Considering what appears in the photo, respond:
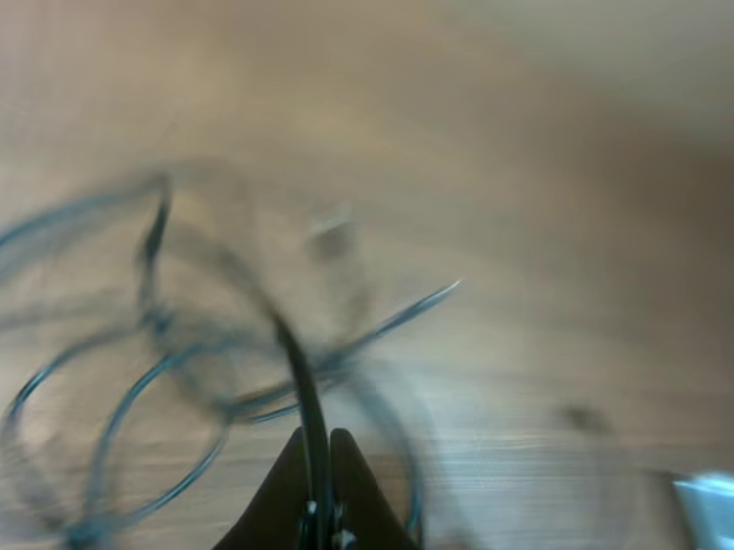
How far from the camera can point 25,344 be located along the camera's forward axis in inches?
8.45

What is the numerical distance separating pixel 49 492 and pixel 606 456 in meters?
0.42

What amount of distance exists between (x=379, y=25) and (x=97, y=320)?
31.5 cm

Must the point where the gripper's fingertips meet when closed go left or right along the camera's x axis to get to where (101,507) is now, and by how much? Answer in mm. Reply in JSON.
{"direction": "left", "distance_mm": 114}

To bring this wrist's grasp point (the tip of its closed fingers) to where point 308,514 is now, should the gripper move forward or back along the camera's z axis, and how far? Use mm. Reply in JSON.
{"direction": "back", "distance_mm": 31}

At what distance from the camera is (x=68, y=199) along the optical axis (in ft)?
0.78

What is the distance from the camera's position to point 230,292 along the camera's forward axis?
27.8 centimetres

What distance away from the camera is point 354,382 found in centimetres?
31.2

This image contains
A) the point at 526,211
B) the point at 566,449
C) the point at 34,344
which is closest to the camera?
the point at 34,344

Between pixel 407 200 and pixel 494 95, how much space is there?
0.562 ft

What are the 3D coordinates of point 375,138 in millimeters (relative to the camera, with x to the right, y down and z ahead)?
(5, -102, 371)

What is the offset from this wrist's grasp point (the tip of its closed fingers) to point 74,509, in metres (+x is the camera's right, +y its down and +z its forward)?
(-0.123, 0.072, 0.117)

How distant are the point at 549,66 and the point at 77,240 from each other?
1.632ft

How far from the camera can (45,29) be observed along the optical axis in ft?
0.82

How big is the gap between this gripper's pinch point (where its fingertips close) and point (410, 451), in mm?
247

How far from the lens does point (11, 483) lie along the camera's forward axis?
0.20 m

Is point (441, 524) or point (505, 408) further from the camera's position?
point (505, 408)

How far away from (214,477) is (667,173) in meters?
0.64

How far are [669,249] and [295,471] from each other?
640 mm

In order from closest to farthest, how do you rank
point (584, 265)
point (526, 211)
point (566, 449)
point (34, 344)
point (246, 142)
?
point (34, 344) < point (246, 142) < point (566, 449) < point (526, 211) < point (584, 265)

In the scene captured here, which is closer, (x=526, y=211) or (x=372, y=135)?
(x=372, y=135)

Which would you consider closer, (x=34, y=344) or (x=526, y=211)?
(x=34, y=344)

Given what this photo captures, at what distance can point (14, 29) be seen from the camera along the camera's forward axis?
241 mm

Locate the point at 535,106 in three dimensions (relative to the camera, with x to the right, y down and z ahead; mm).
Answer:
(167, -168, 506)

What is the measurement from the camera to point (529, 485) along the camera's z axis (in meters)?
0.38

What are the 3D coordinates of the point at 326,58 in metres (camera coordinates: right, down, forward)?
(-0.030, -0.158, 0.361)

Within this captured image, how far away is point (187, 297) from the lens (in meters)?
0.26
